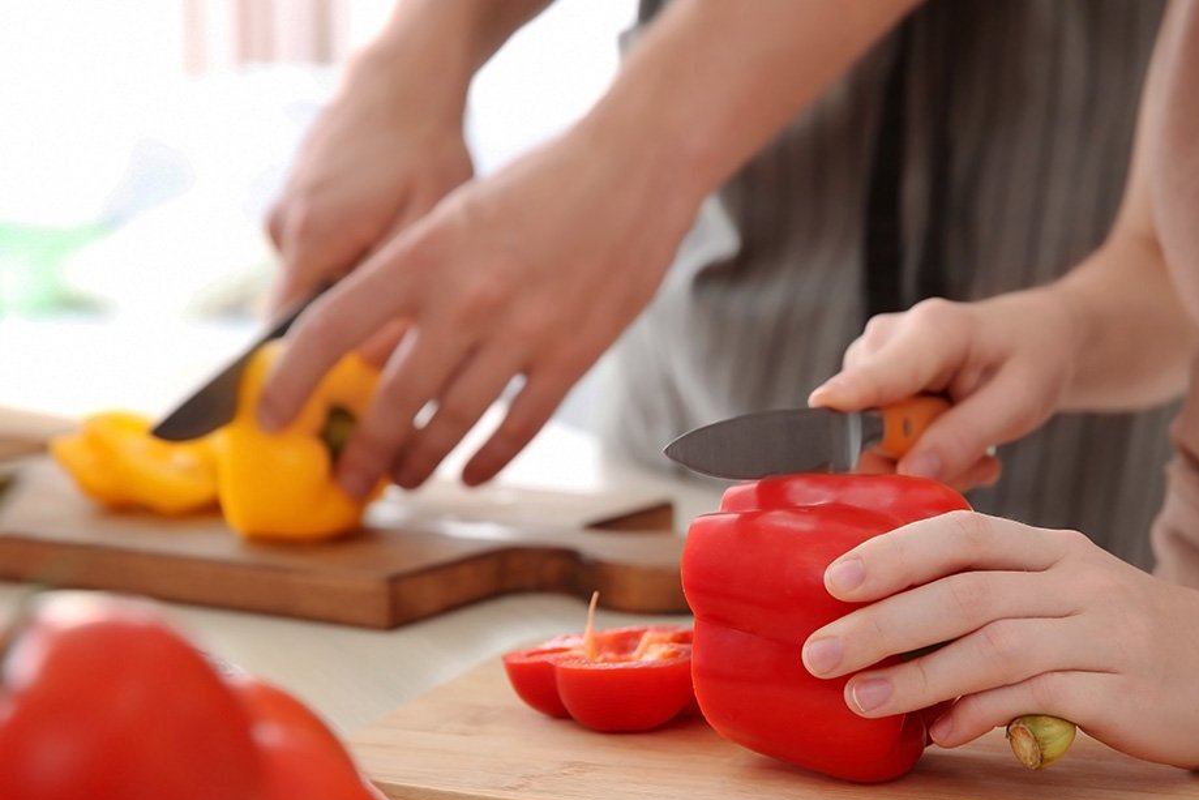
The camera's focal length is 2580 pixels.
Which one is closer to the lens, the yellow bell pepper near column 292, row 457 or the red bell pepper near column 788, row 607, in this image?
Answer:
The red bell pepper
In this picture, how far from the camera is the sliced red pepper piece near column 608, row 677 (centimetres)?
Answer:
82 cm
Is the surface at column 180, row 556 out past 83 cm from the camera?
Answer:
Yes
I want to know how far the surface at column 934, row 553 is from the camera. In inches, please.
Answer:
30 in
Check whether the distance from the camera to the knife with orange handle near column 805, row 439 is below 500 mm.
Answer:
No
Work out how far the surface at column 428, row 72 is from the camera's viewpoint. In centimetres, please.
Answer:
130 cm
